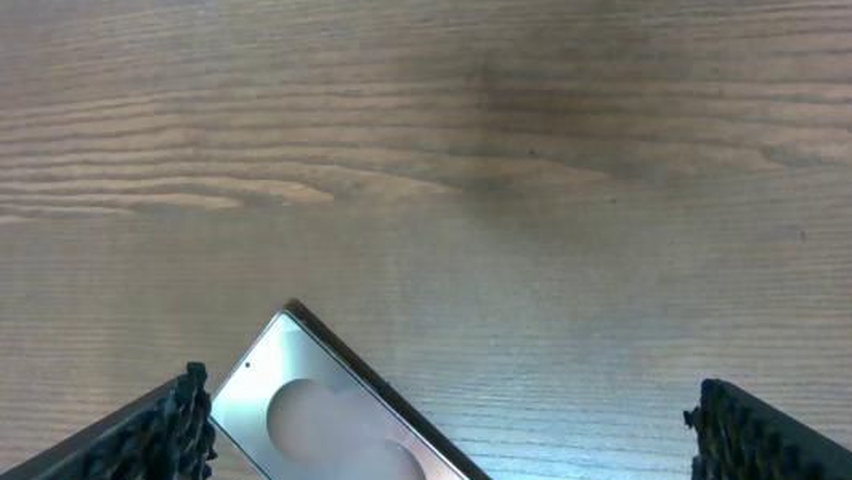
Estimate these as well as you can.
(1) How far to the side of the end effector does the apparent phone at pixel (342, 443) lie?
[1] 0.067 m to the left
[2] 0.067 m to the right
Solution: 1
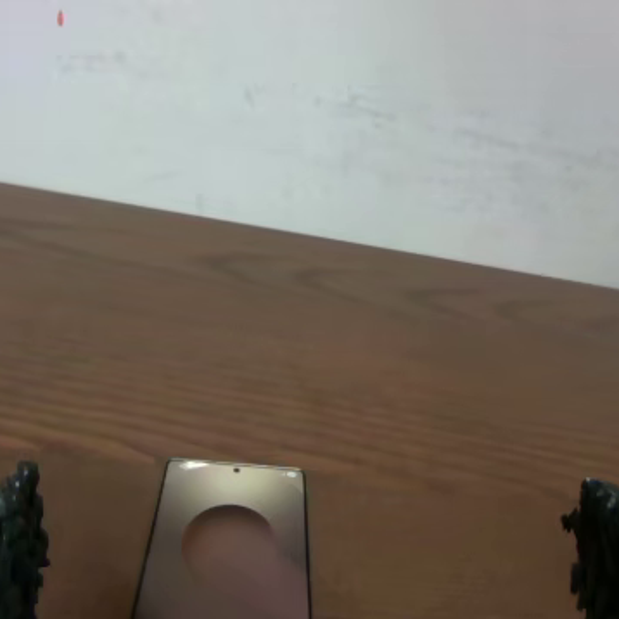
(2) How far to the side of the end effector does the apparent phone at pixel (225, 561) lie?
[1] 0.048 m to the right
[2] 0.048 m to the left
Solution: 2
